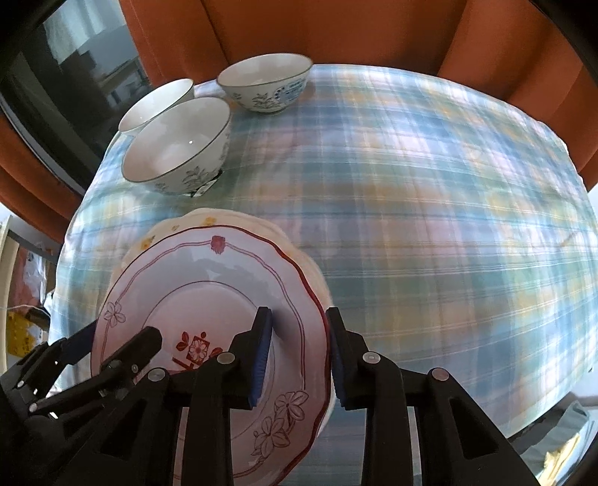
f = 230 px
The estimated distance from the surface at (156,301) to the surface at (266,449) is 4.4 inches.
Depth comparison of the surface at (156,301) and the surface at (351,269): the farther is the surface at (351,269).
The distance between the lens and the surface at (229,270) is 5.1 inches.
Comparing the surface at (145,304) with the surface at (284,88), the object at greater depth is the surface at (284,88).
